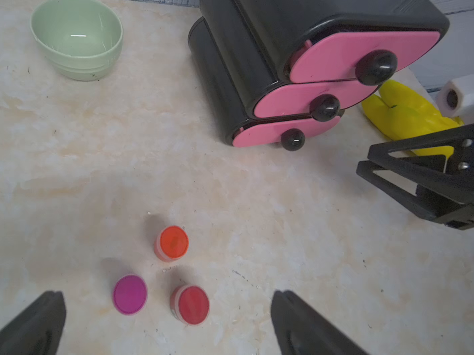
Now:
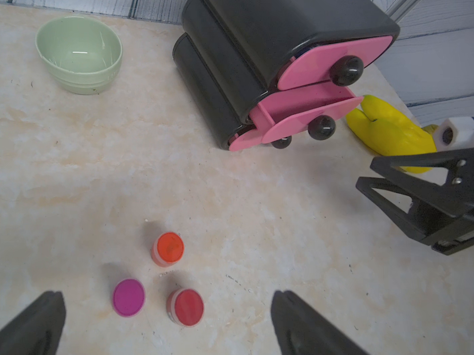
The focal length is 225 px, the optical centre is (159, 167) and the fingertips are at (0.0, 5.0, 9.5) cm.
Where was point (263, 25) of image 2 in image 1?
[277, 5]
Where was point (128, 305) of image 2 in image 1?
[130, 302]
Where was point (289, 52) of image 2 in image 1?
[304, 34]
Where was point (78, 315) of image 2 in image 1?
[77, 311]
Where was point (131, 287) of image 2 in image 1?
[133, 284]
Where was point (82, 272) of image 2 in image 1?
[82, 267]
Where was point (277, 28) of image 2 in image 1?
[293, 9]
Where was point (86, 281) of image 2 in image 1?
[86, 277]
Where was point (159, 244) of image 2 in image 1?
[162, 238]
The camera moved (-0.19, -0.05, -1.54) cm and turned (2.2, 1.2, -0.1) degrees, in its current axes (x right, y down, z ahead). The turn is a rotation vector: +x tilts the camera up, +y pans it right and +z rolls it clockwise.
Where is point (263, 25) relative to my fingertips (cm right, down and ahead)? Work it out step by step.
In image 1: (277, 5)
Lens distortion: small
With the camera's turn undone = (277, 5) rotated by (-2.2, -1.2, 0.1) degrees = (268, 20)
Shift in x = 268 - 263 = 5 px, too small to triangulate
Depth by eye ≈ 23.6 cm
Right of the camera ≈ 10.8 cm
Down from the camera ≈ -14.1 cm
From the fingertips = (right, down, depth) - fingertips = (10.8, -14.1, 23.6) - (0.0, 5.0, 9.5) = (10.8, -19.1, 14.1) cm
Is that point where the fingertips would close? no
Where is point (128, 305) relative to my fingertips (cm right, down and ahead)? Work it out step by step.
In image 1: (130, 302)
Lens distortion: small
With the camera's turn undone = (130, 302) rotated by (-2.2, -1.2, 0.1) degrees = (124, 314)
Shift in y = 314 - 305 = 9 px, too small to triangulate
Depth by eye ≈ 21.3 cm
Right of the camera ≈ -3.0 cm
Down from the camera ≈ 12.2 cm
From the fingertips = (right, down, depth) - fingertips = (-3.0, 12.2, 21.3) - (0.0, 5.0, 9.5) = (-3.0, 7.2, 11.8) cm
Is that point where the fingertips would close? no
